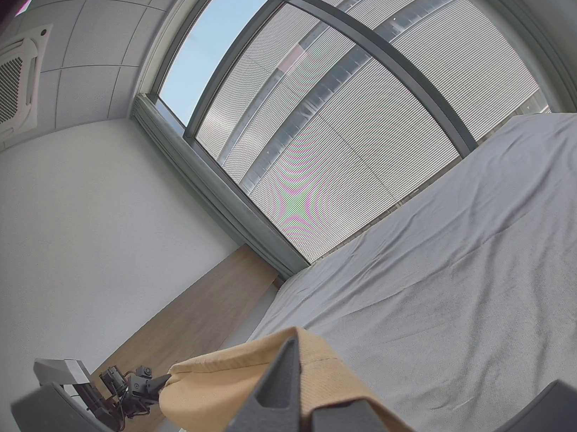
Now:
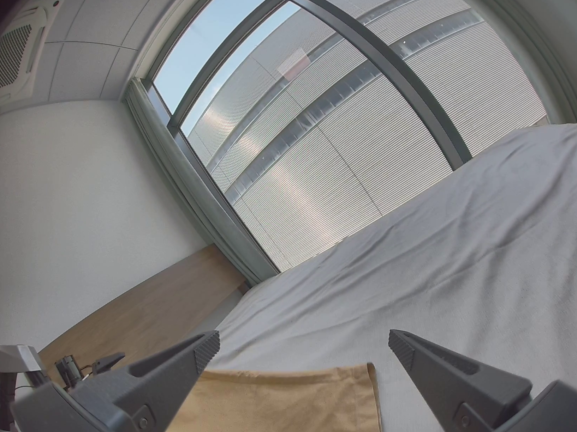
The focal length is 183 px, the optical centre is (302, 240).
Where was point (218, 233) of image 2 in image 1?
[249, 234]
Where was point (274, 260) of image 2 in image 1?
[301, 252]
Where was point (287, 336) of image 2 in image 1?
[343, 314]
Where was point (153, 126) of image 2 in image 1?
[169, 138]
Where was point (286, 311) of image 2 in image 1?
[334, 295]
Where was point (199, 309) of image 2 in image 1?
[243, 305]
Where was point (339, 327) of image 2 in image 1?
[387, 300]
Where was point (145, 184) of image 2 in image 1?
[171, 196]
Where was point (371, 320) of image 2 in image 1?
[411, 291]
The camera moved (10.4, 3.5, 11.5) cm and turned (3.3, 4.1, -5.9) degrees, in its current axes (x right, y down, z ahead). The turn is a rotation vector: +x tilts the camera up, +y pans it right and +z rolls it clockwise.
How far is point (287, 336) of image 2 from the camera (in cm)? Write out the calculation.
Match in image 1: (343, 314)
Lens distortion: too large to triangulate
Depth by eye ≈ 43.7 cm
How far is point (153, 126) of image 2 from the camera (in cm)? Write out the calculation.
Match in image 1: (169, 138)
Lens distortion: too large to triangulate
Depth by eye ≈ 112.3 cm
